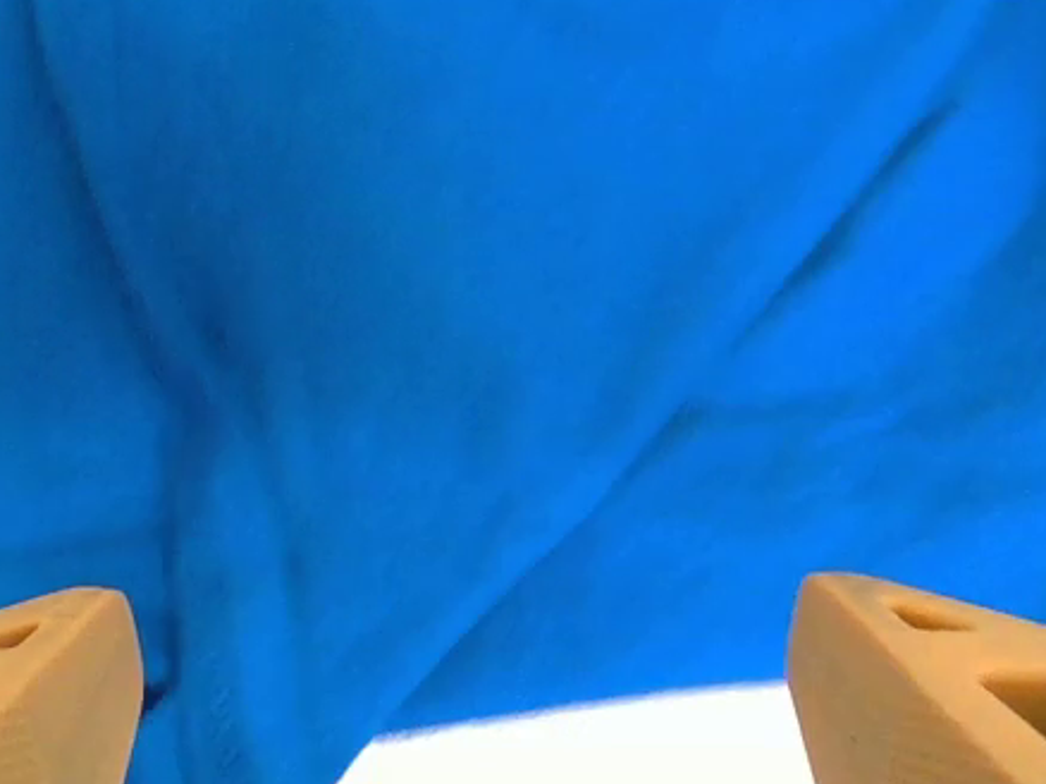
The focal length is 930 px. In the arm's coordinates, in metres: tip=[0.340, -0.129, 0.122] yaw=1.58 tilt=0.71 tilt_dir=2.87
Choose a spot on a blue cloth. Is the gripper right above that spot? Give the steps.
Blue cloth: pixel (531, 194)
Spot straight below the gripper: (342, 559)
Gap right in the image ≈ 0.040 m
Gap up in the image ≈ 0.080 m
Image right, in the arm's axes = (cos(yaw), sin(yaw)) = (cos(1.58), sin(1.58)) = (-0.009, 1.000)
Image up, in the arm's axes = (-sin(yaw), cos(yaw)) = (-1.000, -0.009)
Move = gap right × image right + gap up × image up = 0.040 × (-0.009, 1.000) + 0.080 × (-1.000, -0.009) = (-0.080, 0.039) m
New position = tip + move = (0.340, -0.129) + (-0.080, 0.039) = (0.260, -0.090) m
Distance to move = √((-0.080)² + 0.039²) = 0.089 m
Lined up (within 0.02 m)? 0.089 ≥ 0.02, so no
